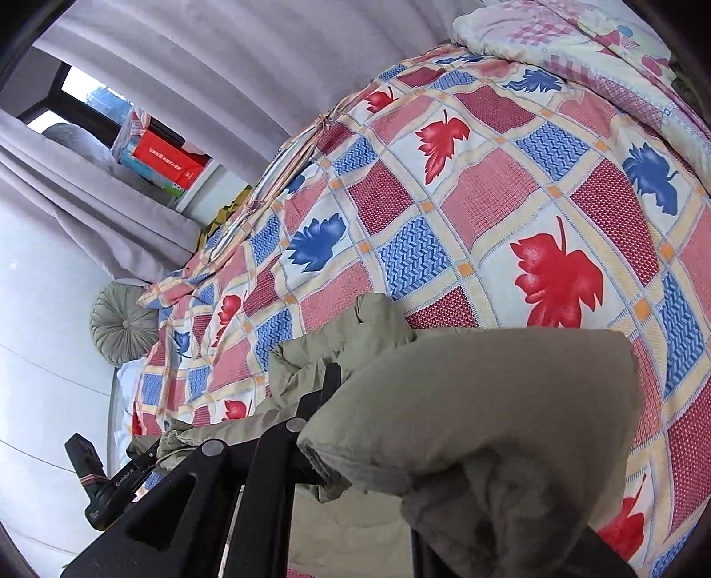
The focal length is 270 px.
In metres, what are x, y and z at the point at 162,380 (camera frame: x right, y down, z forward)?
(-0.558, 0.228, 0.662)

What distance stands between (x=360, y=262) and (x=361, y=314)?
133 mm

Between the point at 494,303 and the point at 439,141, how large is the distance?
0.296 m

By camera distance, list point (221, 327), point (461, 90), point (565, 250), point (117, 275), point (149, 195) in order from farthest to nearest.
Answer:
point (149, 195) > point (117, 275) > point (221, 327) > point (461, 90) > point (565, 250)

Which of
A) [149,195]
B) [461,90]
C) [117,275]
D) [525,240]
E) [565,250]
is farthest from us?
[149,195]

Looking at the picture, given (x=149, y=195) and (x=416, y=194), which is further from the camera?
(x=149, y=195)

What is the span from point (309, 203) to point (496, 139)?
1.281 ft

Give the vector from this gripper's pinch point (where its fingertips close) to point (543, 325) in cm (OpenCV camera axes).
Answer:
(20.1, -1.5, 10.3)

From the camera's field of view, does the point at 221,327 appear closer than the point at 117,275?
Yes

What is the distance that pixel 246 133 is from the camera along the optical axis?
0.667m

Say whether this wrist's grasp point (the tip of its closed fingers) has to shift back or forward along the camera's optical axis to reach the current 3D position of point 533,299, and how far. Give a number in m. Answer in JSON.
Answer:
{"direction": "forward", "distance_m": 0.117}

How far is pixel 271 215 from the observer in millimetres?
626

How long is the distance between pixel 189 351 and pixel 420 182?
0.709 metres

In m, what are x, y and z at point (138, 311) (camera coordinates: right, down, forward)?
(-0.858, 0.027, 0.879)

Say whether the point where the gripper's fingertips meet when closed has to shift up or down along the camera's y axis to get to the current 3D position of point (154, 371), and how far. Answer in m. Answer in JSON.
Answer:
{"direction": "down", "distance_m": 0.172}

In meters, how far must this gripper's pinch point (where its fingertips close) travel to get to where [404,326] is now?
0.187

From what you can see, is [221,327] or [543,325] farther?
[221,327]

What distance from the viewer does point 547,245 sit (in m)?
0.242

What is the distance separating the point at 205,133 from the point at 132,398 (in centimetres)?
89.2

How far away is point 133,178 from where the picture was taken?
909mm

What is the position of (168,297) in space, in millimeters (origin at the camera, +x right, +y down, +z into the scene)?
(-628, -25, 810)

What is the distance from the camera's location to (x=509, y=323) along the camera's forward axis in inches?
10.39

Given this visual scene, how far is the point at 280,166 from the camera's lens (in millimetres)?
630

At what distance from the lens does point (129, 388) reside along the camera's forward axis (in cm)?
72.8

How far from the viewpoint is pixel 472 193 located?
327mm

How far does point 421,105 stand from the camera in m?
0.435

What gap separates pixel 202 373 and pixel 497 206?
704mm
